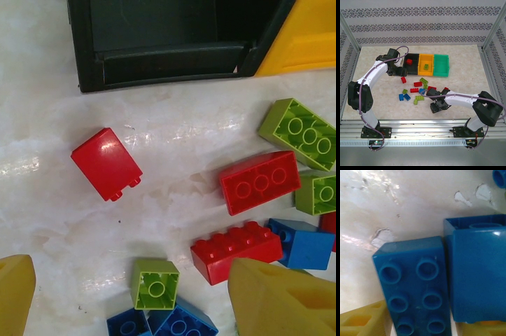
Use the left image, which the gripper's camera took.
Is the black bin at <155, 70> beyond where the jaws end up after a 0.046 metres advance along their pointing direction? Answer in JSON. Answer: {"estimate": true}
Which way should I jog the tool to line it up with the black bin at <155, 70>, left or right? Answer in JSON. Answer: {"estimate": "right"}
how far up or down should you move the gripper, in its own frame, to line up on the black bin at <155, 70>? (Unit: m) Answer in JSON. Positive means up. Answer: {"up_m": 0.053}
